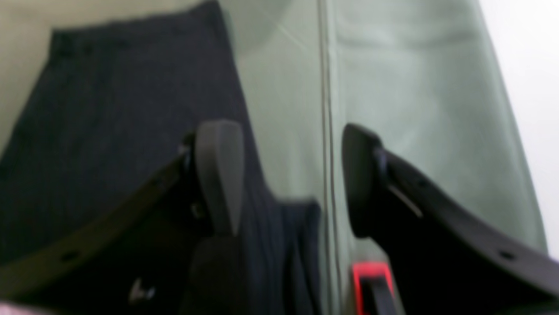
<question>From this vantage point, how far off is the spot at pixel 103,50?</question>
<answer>The depth is 28.0 centimetres.</answer>
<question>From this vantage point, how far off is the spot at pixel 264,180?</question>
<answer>The depth is 23.9 centimetres.</answer>
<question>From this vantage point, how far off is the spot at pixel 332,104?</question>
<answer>The depth is 25.6 centimetres.</answer>
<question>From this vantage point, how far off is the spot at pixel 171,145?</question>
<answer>The depth is 24.9 centimetres.</answer>
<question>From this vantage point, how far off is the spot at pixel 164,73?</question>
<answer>The depth is 27.0 centimetres.</answer>
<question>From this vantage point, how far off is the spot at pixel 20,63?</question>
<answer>The depth is 28.0 centimetres.</answer>
